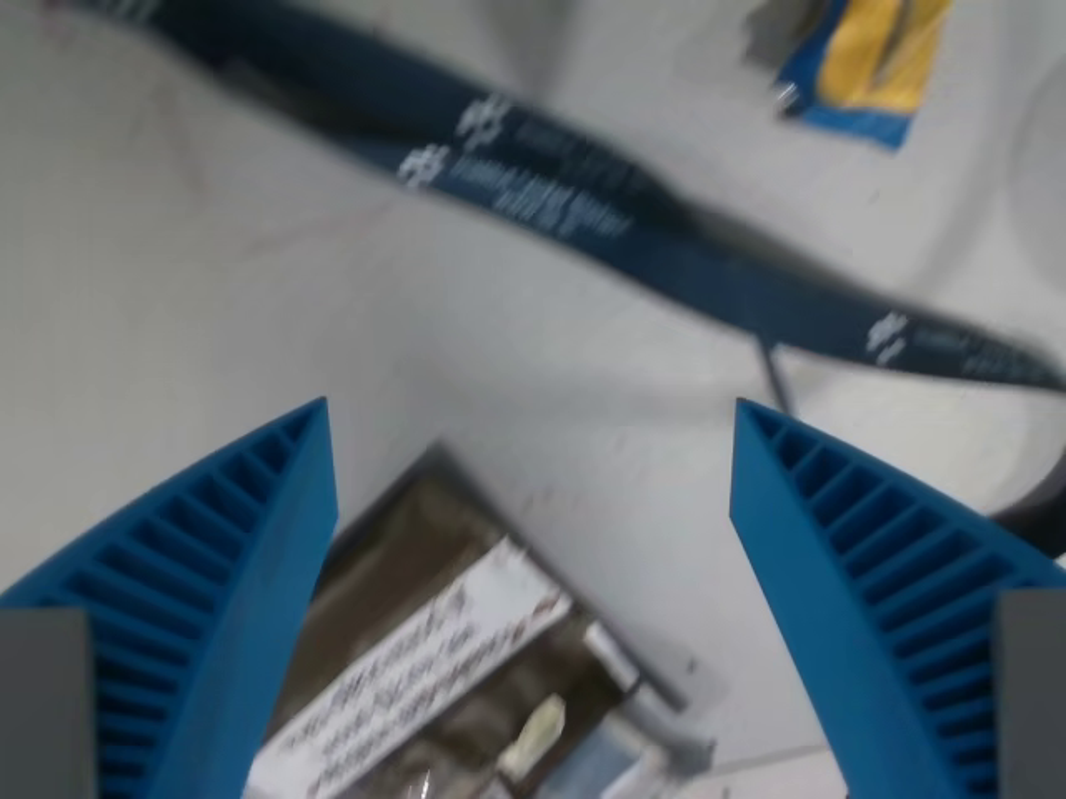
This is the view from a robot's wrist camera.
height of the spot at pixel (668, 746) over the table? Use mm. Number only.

27

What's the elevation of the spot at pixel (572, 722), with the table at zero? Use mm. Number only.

20

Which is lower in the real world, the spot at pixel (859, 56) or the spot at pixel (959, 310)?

spot at pixel (959, 310)

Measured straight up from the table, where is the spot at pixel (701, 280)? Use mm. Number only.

18

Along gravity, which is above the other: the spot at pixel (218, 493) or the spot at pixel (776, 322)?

spot at pixel (218, 493)

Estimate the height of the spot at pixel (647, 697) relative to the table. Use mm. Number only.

16

